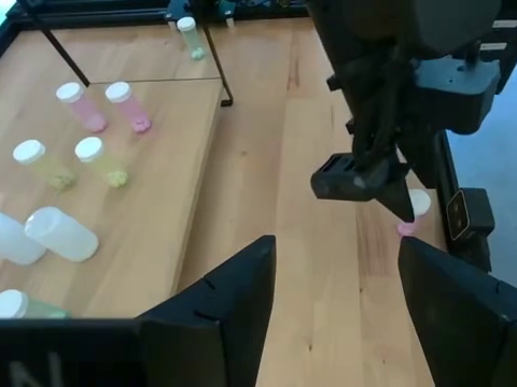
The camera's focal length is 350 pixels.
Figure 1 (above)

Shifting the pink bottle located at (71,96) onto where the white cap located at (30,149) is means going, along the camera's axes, 14 millimetres left, 67 millimetres down and 41 millimetres back.
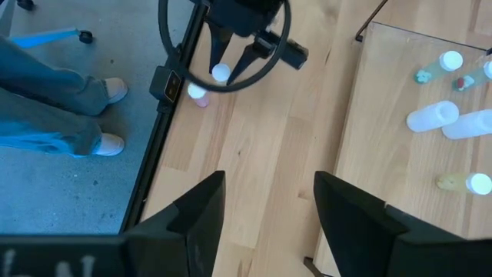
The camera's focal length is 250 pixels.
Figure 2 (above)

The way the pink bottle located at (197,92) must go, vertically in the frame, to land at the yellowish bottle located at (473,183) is down.
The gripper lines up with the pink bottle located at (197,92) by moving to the left.
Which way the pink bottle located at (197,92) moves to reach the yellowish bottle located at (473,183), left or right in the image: right.
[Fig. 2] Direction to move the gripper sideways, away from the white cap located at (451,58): left.
